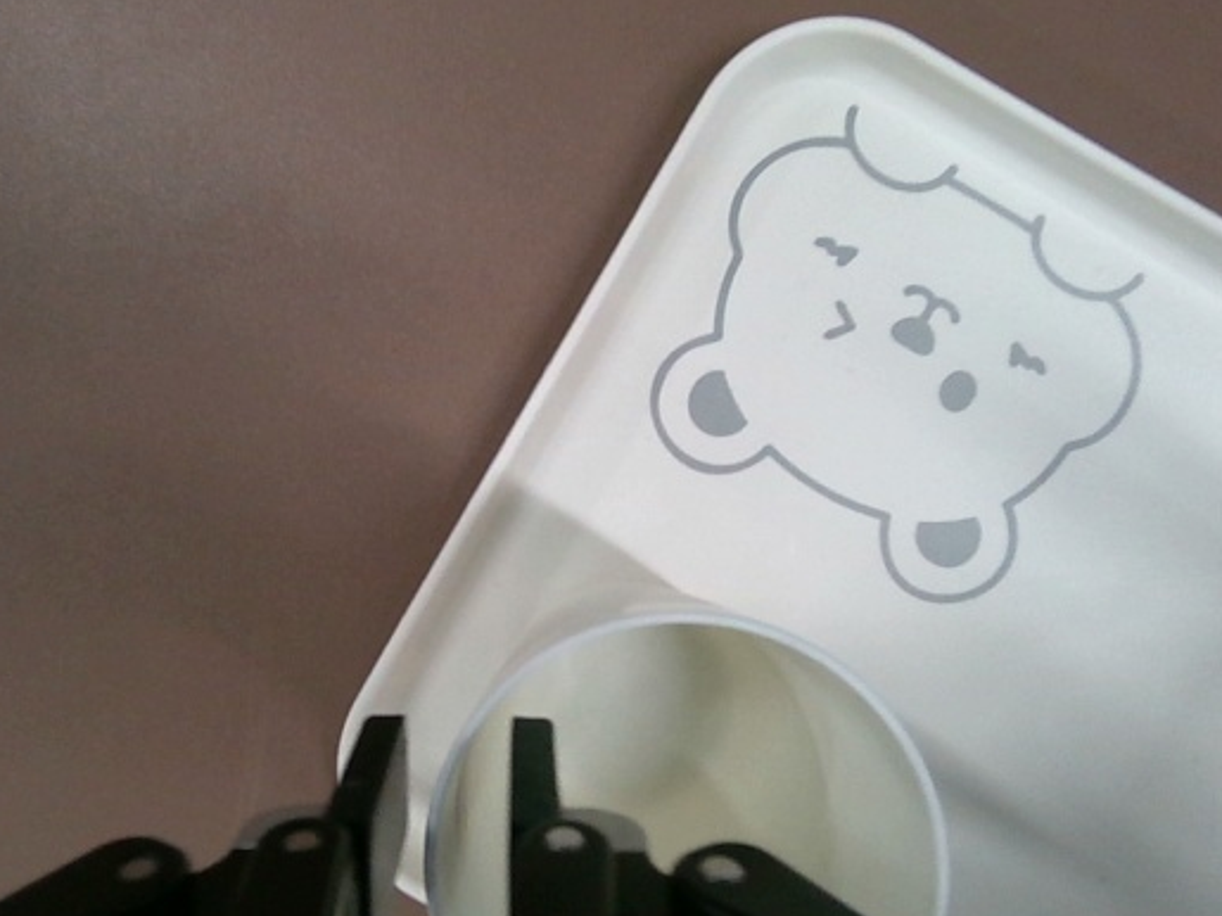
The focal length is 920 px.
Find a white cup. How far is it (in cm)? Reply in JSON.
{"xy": [708, 729], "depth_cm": 21.1}
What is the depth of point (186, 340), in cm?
21.8
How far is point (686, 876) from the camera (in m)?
0.109
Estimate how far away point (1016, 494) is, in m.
0.213
